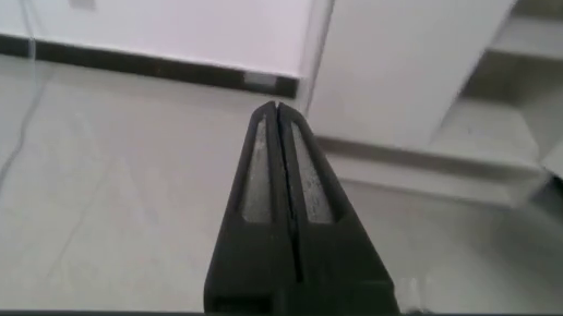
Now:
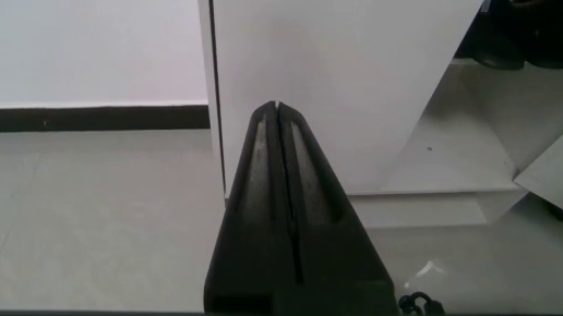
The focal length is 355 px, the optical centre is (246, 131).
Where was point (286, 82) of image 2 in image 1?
[378, 39]
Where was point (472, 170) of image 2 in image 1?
[501, 148]
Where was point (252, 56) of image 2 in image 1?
[361, 15]
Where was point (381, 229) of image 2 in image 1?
[417, 192]
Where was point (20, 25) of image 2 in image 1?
out of view
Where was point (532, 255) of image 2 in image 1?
[544, 235]
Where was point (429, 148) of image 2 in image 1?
[467, 128]
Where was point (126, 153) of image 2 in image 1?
[219, 102]
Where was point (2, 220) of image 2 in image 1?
[123, 133]
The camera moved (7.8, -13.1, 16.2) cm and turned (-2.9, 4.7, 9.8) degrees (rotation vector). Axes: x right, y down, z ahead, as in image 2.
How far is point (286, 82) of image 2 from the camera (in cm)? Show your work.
Same point in image 1: (378, 39)
Lens distortion: small
Corrected for the turn = (378, 39) rotated by (2.9, -4.7, -9.8) degrees = (329, 4)
Parallax in y = 4 - 82 = -78 px
Pixels from centre = 4 - 131 = -127 px
Depth = (focal length × move down - pixels from centre × move ahead) / parallax = (355 × (-13.1) - (-127) × 16.2) / (-78) = (-4650.5 - (-2057.4)) / (-78) = -2593.1 / (-78) = 33.2 cm
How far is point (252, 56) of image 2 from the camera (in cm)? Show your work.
Same point in image 1: (361, 15)
Lens distortion: small
Corrected for the turn = (361, 15) rotated by (2.9, -4.7, -9.8) degrees = (309, -18)
Parallax in y = -18 - 56 = -74 px
Pixels from centre = -18 - 131 = -149 px
Depth = (focal length × move down - pixels from centre × move ahead) / parallax = (355 × (-13.1) - (-149) × 16.2) / (-74) = (-4650.5 - (-2413.8)) / (-74) = -2236.7 / (-74) = 30.2 cm
